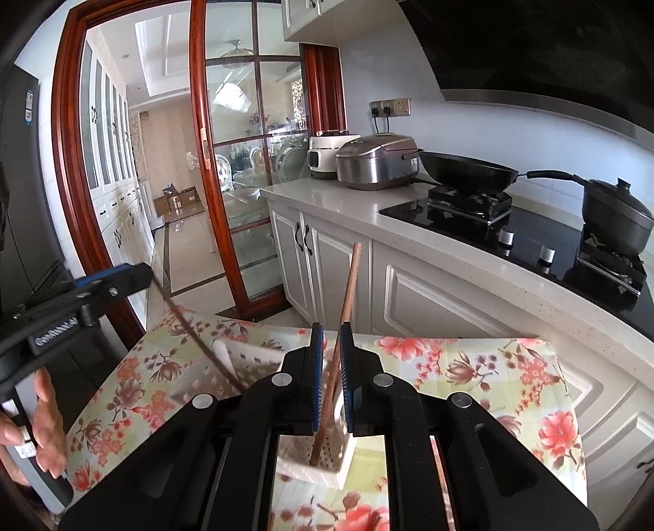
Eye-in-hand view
Of the spot at (218,211) and the spot at (323,232), nearest the camera position is the spot at (323,232).
The camera is separated from the spot at (395,349) by 37.9 centimeters.
The estimated depth of the spot at (169,115) from the camera is 384.2 centimeters.
Measured from the camera, the spot at (366,234) is 65.1 centimeters away.
The spot at (476,155) lies at roughly 79.9 centimeters from the camera.
The distance from the camera to the spot at (489,205) is 54.0 centimeters.
